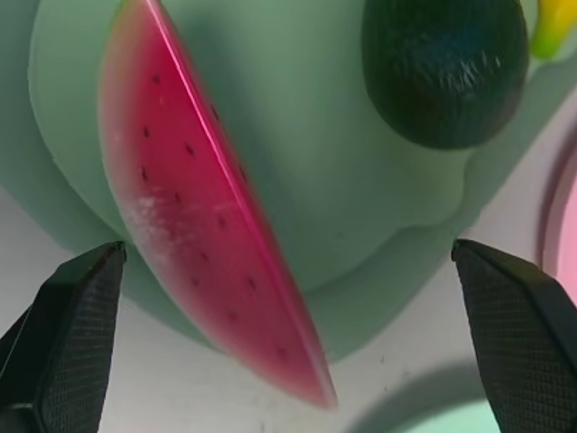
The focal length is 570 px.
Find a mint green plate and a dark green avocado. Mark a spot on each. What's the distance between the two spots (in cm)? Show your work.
Mint green plate: pixel (357, 285), depth ~ 23.0 cm
Dark green avocado: pixel (443, 19), depth ~ 18.4 cm
Gap in the image plane ~ 9.4 cm
Depth gap = 23.0 - 18.4 = 4.6 cm
Total distance = sqrt(gap in the image plane**2 + depth gap**2) = sqrt(9.4**2 + 4.6**2) = 10.5 cm
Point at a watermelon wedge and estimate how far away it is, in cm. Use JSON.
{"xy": [196, 220], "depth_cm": 15.8}
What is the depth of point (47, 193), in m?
0.20
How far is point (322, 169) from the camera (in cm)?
22.4
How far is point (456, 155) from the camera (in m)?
0.24
